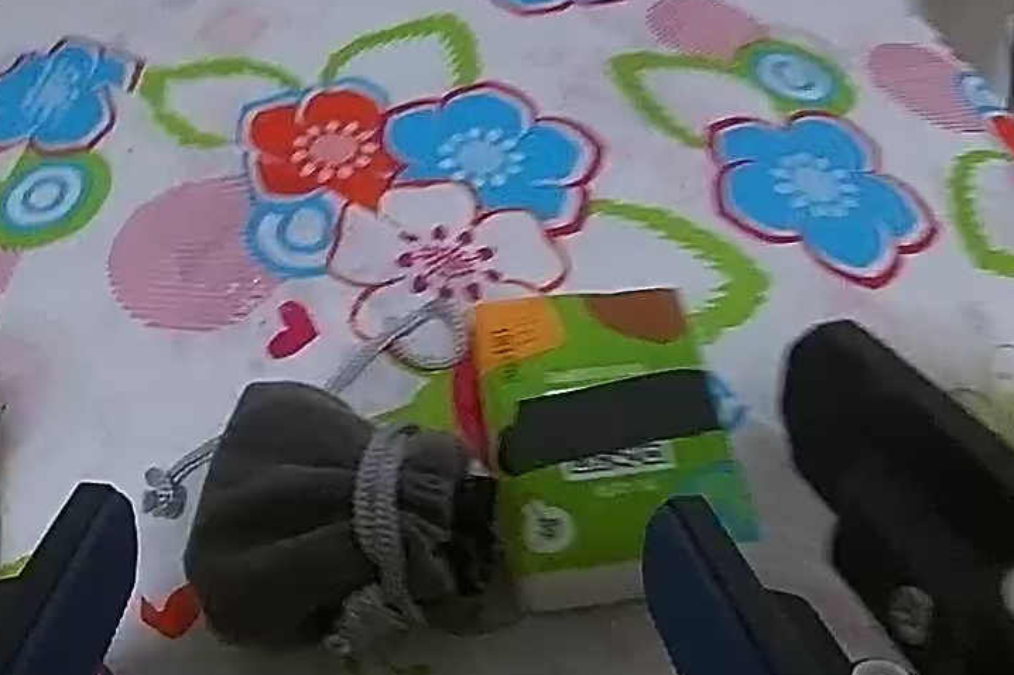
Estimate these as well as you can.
To crop away whatever lies beyond the grey drawstring pouch, on the side opposite the green tissue pack, which edge of the image would you trim, right or left? Answer: Left.
To make the grey drawstring pouch's bounding box enclose the green tissue pack as well, do you extend it on the right or left side? Answer: Right.
